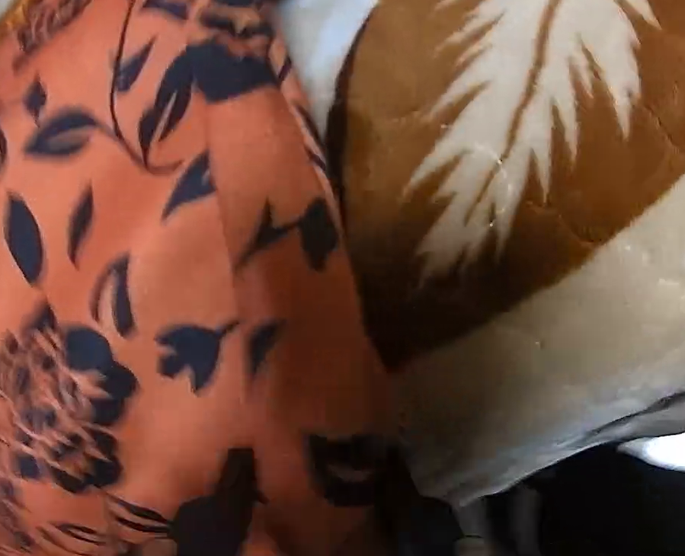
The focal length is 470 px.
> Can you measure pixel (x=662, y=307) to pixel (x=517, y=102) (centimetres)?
5.9 centimetres
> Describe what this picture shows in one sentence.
A close-up of two patterned fabrics side by side, an orange one with dark flowers and leaves on the left and a plush brown and cream one on the right, with a dark area at the bottom.
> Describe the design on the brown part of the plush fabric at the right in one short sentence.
It has a large cream leaf or feather shape with jagged edges and a brown central line.
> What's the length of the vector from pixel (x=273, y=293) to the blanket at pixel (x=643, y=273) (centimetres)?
8.5 centimetres
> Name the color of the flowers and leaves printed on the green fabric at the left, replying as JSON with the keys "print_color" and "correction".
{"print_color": "dark navy or black", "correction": "The fabric at the left is orange, not green."}
